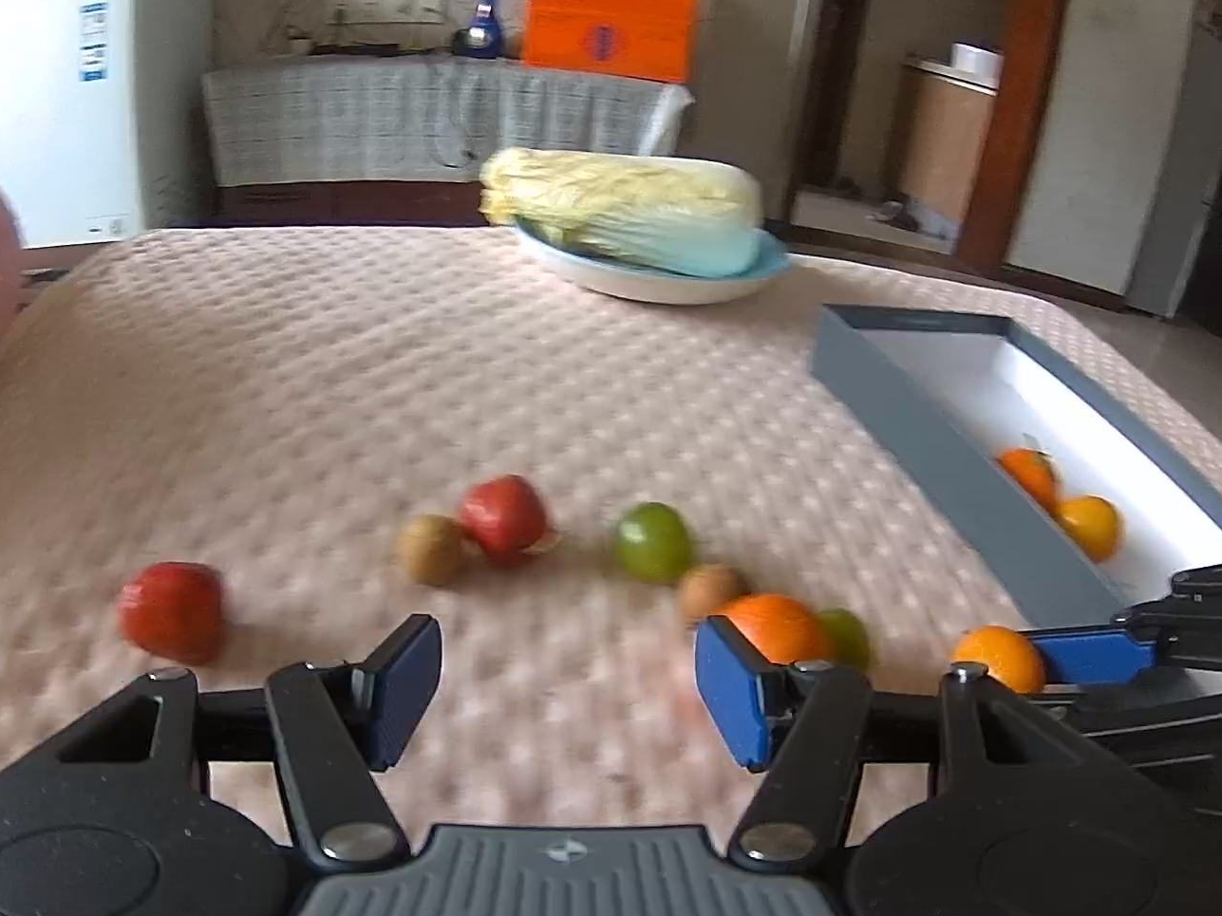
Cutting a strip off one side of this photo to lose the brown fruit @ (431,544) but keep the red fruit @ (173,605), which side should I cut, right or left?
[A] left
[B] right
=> B
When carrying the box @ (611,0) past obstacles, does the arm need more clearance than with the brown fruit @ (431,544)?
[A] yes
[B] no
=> A
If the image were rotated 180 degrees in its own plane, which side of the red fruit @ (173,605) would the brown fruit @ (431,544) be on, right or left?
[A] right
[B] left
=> B
